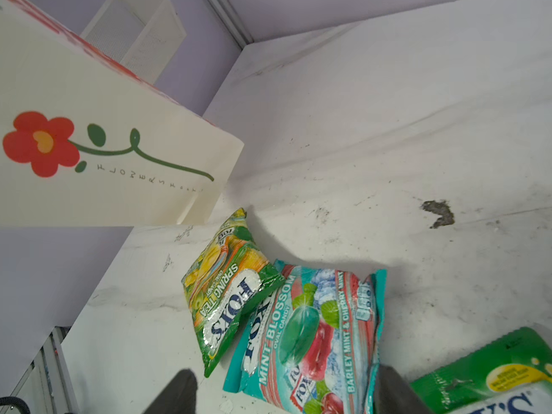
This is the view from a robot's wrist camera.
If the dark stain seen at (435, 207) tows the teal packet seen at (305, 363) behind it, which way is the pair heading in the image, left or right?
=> Right
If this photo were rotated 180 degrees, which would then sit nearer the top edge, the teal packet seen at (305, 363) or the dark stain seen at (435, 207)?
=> The teal packet
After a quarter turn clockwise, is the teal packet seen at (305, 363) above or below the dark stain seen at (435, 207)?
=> Above
